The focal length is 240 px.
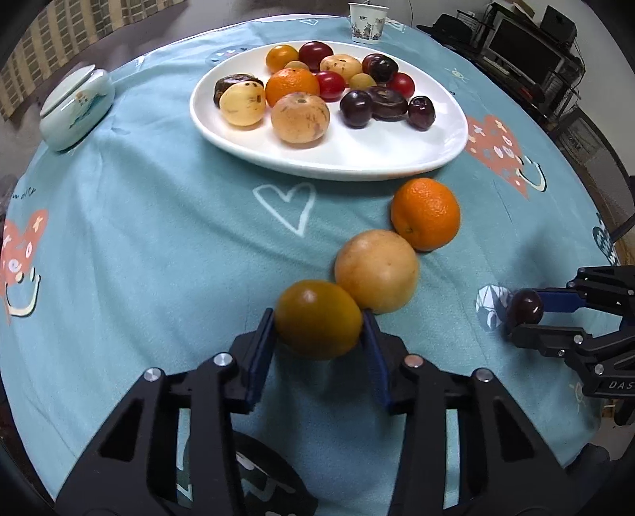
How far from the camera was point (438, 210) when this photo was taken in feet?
0.397

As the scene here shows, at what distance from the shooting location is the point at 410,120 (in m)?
0.197

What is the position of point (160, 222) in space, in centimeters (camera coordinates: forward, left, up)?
(14.1, 10.7, 2.0)

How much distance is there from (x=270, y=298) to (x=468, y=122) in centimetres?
29.4

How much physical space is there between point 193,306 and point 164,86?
303 millimetres

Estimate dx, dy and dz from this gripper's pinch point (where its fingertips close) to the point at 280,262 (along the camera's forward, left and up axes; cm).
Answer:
(0.8, 2.1, 2.9)

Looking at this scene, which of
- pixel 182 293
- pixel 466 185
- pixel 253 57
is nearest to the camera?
pixel 182 293

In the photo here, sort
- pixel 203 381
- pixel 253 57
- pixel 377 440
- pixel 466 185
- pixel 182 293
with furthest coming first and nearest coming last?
pixel 253 57, pixel 466 185, pixel 182 293, pixel 377 440, pixel 203 381

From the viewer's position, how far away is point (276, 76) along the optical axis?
0.157 metres

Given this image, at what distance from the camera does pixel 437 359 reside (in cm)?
12.2

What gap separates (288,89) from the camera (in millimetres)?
158

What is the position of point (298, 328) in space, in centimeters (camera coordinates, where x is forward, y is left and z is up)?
(9.9, 0.8, -3.2)

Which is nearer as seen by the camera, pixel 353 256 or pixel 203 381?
pixel 203 381

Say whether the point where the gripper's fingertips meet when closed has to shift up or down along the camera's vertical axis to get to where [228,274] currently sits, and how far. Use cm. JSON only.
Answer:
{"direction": "up", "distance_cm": 2.2}

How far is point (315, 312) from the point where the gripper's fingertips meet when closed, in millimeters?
33

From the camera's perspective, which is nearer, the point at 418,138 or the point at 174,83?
the point at 418,138

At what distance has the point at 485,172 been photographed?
191mm

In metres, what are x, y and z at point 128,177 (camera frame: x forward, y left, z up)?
(0.154, 0.161, 0.063)

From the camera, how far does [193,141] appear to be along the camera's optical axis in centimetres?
17.2

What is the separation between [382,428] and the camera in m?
0.104

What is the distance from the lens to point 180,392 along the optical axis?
0.206 feet

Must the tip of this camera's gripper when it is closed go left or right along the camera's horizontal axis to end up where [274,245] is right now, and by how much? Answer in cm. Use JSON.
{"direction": "left", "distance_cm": 2.5}

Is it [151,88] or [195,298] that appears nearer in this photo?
[195,298]

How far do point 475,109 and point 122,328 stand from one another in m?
0.439

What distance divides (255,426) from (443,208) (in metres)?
0.155

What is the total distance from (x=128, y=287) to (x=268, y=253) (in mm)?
97

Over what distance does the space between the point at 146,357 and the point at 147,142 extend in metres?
0.184
